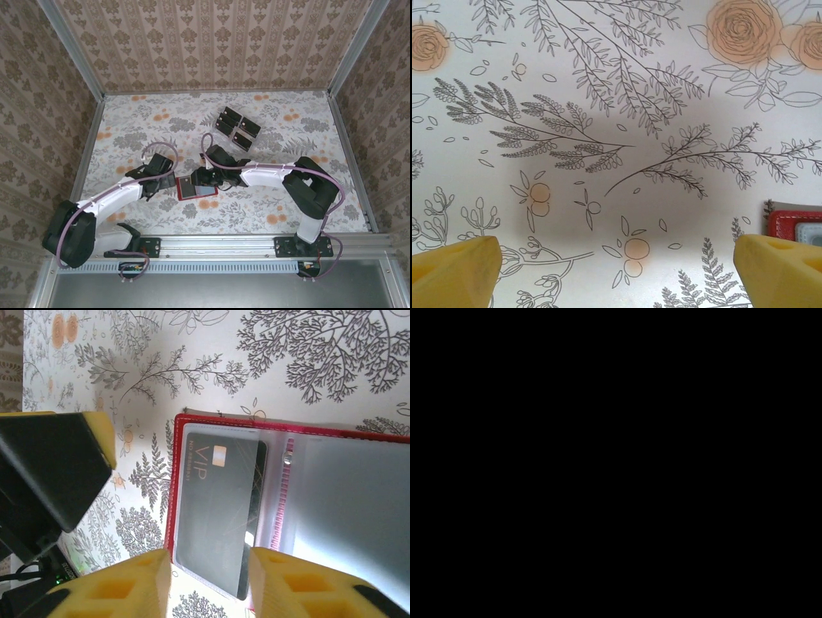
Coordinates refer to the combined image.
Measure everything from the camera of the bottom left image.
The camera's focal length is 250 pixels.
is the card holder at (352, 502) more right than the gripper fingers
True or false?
True.
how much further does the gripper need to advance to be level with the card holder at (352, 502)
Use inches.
0.8
